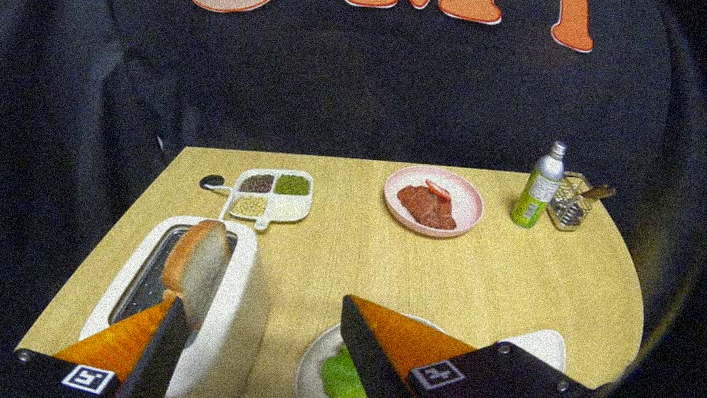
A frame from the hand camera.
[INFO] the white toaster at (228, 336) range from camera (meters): 0.210
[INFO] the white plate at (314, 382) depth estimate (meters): 0.298
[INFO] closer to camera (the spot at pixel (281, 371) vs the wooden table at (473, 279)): spot at pixel (281, 371)
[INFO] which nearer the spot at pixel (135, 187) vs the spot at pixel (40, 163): spot at pixel (40, 163)
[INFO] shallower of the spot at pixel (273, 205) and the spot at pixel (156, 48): spot at pixel (273, 205)
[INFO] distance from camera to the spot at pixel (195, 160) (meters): 0.688
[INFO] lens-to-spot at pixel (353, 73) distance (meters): 0.710
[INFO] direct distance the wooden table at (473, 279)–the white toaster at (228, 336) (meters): 0.404
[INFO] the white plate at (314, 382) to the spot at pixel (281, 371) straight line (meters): 0.047
